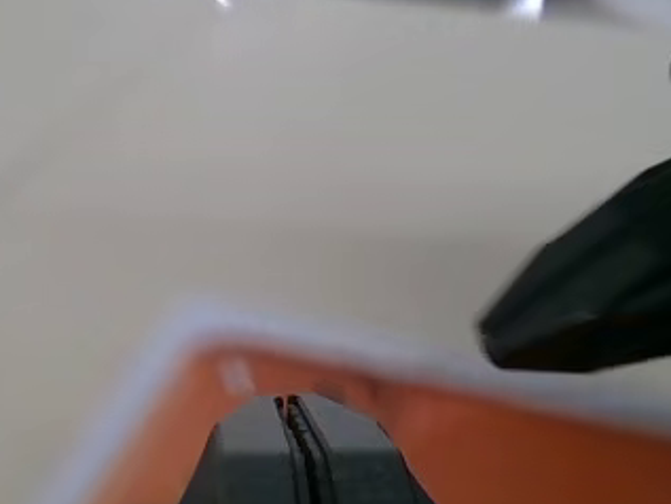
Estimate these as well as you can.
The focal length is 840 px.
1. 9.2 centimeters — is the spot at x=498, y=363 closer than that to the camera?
no
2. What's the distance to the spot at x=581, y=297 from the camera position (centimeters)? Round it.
Maybe 15 centimeters.
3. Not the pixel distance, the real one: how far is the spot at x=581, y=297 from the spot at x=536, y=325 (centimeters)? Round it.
Approximately 1 centimeter.
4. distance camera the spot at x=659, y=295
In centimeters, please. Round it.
I'd say 14 centimeters.
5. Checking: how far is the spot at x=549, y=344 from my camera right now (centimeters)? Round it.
Roughly 15 centimeters.
